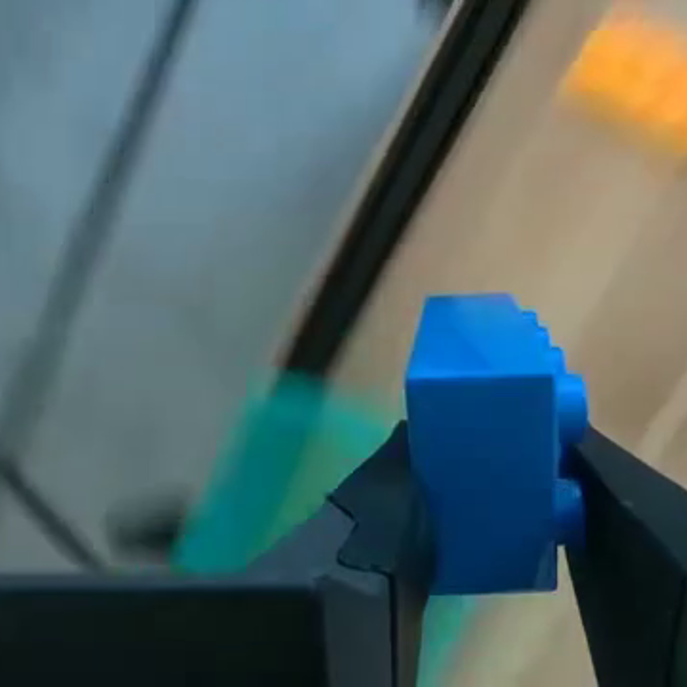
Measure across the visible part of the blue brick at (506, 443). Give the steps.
Actual size ≈ 2.6 cm
Opposite edges: (409, 447), (579, 441)
Size in the image = √((579 - 409)² + (447 - 441)²) = 170 px
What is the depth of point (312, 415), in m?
0.29
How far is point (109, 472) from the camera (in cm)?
149.6
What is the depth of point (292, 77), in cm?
132.3
